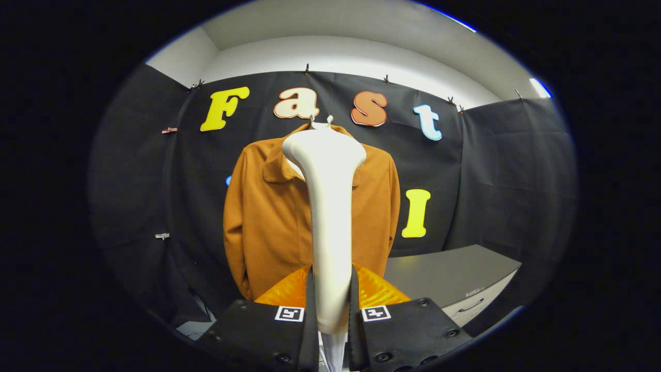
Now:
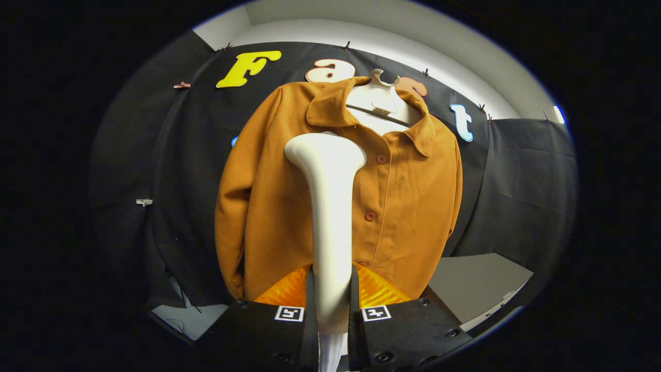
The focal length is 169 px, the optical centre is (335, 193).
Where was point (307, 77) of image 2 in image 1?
[275, 112]
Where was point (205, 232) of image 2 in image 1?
[219, 254]
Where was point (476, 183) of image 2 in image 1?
[454, 178]
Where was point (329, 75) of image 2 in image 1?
[294, 106]
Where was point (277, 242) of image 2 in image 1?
[263, 255]
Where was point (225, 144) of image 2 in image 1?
[222, 183]
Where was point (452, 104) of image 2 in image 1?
[416, 106]
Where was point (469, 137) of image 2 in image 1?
[437, 136]
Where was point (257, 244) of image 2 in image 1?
[253, 258]
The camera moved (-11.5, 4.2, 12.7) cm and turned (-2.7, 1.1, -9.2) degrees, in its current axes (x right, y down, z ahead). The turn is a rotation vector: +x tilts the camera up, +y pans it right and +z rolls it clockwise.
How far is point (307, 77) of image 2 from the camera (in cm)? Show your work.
Match in image 1: (275, 112)
Lens distortion: too large to triangulate
Estimated depth: about 56.5 cm
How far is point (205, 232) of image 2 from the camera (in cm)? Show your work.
Match in image 1: (219, 254)
Lens distortion: too large to triangulate
Estimated depth: about 53.9 cm
